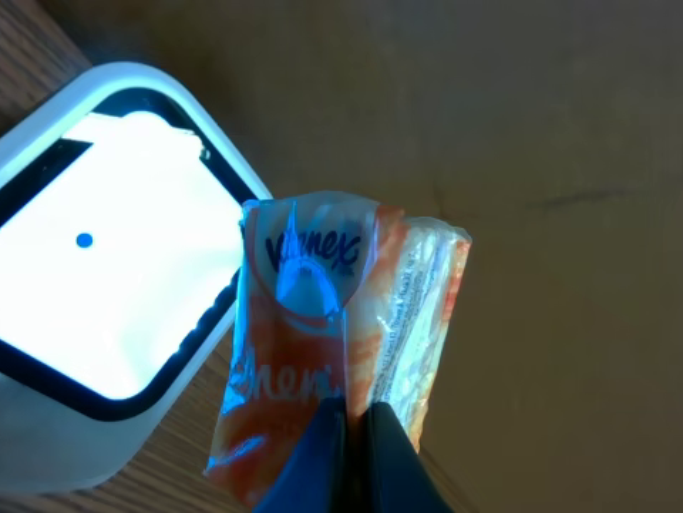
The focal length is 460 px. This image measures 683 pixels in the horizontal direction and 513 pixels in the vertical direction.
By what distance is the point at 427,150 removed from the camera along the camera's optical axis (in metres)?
0.21

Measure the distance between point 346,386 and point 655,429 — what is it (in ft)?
1.17

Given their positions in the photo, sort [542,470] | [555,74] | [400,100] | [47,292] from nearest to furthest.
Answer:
[47,292] → [555,74] → [400,100] → [542,470]

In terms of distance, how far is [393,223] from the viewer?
9.6 centimetres

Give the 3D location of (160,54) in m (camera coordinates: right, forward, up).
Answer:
(-0.083, 0.215, 0.093)

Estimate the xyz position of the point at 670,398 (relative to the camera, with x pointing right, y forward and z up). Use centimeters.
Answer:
(22.4, 30.1, -9.6)

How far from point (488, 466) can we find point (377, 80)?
1.410ft

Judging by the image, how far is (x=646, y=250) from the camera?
0.22 metres

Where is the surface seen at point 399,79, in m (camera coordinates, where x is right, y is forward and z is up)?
(0.024, 0.192, 0.074)

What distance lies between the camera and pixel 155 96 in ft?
0.46

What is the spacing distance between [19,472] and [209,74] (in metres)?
0.17

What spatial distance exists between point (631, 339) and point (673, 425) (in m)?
0.12

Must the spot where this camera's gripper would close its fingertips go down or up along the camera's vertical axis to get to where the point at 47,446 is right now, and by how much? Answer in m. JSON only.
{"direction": "down", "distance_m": 0.020}

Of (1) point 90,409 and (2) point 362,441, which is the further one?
(1) point 90,409

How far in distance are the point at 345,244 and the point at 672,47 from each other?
0.14 metres

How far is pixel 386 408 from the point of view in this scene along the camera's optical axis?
8.6cm

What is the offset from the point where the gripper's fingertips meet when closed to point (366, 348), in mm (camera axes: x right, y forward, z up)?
(1, 0, 16)

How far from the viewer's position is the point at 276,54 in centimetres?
20.0

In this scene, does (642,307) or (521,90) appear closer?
(521,90)

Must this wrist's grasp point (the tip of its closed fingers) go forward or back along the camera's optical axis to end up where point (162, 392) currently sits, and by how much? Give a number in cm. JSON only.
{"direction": "forward", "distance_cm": 5.7}

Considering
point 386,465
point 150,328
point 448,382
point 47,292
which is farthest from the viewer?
point 448,382

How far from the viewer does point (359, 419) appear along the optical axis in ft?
0.30

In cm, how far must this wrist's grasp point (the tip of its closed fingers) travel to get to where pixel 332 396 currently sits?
0.8

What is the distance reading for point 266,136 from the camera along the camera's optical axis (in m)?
0.23

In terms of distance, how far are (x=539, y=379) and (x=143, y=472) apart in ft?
0.86

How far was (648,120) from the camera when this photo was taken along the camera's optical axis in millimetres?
173

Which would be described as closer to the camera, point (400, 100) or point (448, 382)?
point (400, 100)
